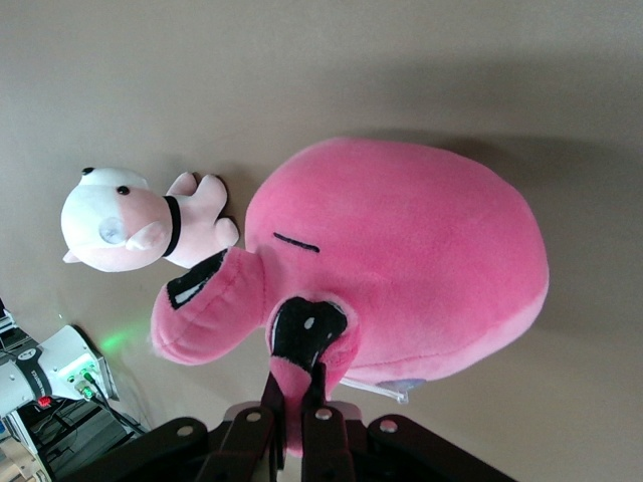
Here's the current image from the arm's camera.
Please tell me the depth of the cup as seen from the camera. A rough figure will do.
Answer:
The camera can't see the cup from here.
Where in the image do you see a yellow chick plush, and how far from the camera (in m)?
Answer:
I don't see the yellow chick plush anywhere in the frame.
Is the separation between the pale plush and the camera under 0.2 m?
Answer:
no
